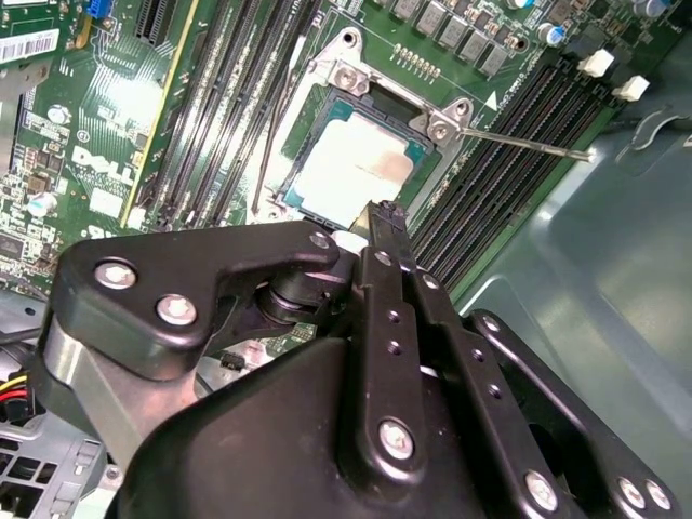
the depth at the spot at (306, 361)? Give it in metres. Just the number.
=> 0.079
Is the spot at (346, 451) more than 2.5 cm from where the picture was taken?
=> Yes
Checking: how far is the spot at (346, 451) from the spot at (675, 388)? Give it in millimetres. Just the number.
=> 121
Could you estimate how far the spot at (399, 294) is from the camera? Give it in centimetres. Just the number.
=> 10.6
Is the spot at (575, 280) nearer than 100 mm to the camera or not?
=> No
